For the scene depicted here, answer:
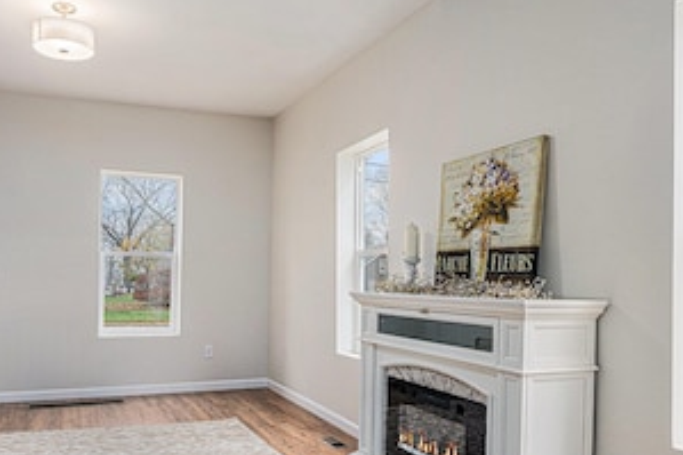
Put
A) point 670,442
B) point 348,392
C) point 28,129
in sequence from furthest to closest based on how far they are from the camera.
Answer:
point 28,129 → point 348,392 → point 670,442

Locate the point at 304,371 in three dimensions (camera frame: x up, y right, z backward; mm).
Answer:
(-1198, -318, -4909)

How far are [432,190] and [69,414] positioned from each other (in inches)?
125

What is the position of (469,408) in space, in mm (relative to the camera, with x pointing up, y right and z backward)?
(-756, 517, -2521)

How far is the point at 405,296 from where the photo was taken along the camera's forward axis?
2929 mm

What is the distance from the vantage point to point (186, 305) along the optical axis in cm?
546

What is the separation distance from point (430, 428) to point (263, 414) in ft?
7.02

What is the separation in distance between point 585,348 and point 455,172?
3.83 feet

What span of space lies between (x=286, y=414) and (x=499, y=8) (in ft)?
10.3

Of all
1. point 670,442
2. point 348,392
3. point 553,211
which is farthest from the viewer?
point 348,392

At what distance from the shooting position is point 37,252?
496 cm

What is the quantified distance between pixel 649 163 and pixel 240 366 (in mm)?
4247

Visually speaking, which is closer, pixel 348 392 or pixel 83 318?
pixel 348 392

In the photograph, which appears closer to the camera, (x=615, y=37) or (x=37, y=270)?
(x=615, y=37)

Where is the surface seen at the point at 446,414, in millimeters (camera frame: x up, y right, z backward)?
(-834, 451, -2671)

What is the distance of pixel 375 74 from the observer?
4100 millimetres

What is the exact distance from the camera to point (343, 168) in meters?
4.58

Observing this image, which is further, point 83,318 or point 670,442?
point 83,318

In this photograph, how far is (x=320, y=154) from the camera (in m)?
4.87

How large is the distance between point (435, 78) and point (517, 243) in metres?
1.17

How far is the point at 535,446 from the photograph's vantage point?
223 centimetres

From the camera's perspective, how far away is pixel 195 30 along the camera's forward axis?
3869mm

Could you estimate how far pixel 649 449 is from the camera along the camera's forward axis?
85.6 inches
